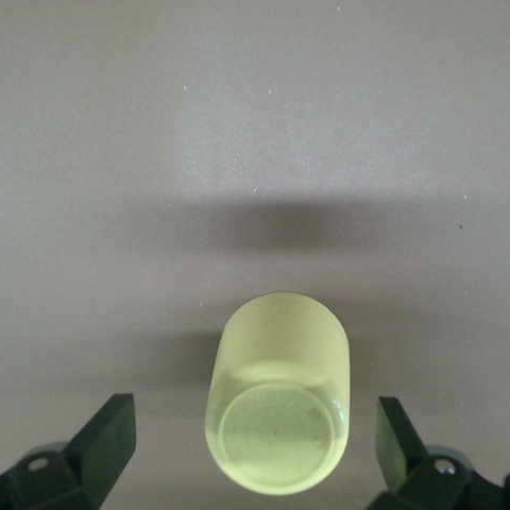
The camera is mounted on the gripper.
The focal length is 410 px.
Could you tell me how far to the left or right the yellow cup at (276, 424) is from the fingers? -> About 7 mm to the right, I think.
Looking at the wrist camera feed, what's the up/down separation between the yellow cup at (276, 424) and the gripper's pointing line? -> 4 mm down in the wrist view.
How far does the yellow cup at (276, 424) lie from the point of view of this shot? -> Close to 157 mm.
